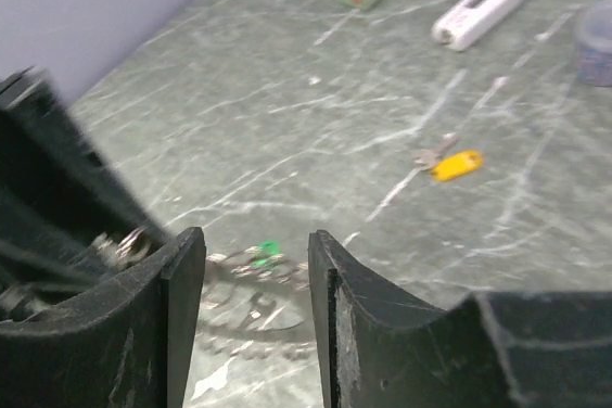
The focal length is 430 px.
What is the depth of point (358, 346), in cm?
7.7
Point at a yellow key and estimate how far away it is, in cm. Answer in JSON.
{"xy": [463, 163], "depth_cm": 40.7}
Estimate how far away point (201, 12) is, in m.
0.697
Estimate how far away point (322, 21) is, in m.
0.583
